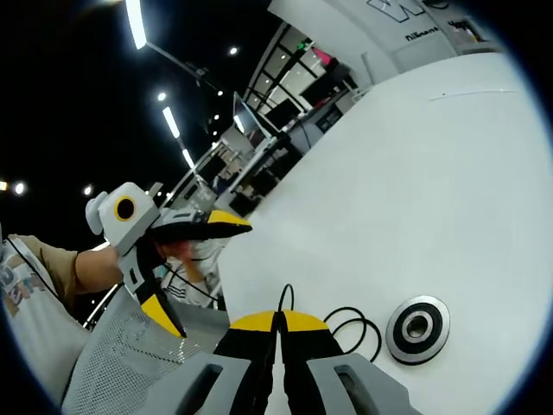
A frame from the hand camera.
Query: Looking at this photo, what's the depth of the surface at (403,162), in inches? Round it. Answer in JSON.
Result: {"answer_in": 8}
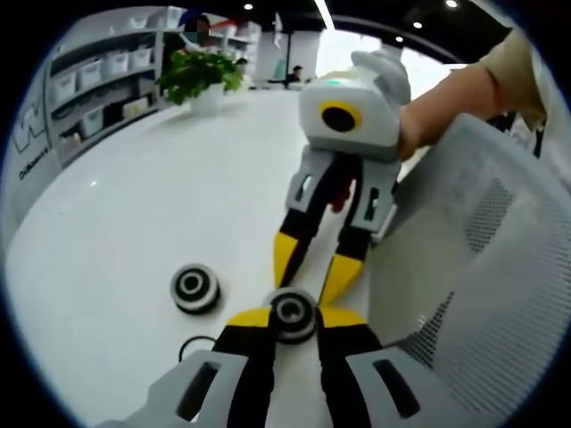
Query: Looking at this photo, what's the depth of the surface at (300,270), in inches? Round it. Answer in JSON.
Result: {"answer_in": 7}
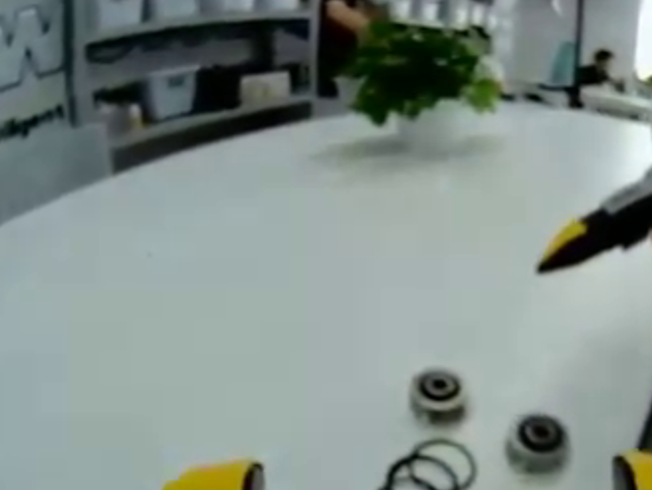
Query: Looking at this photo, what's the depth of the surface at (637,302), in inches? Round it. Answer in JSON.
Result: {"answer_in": 14}
